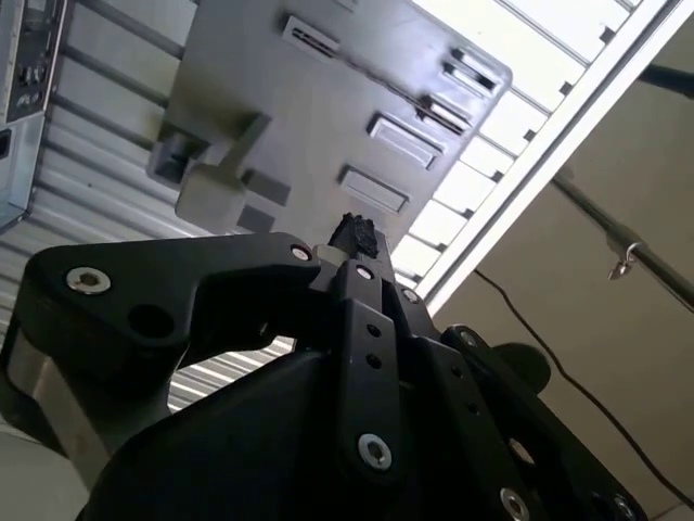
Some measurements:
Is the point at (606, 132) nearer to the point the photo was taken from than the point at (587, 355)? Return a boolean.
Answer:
True
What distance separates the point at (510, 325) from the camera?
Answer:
Approx. 1.48 meters
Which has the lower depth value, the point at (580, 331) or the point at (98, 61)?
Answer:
The point at (98, 61)
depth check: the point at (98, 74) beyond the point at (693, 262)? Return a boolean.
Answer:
False
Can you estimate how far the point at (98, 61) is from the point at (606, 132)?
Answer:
Approx. 1.17 meters
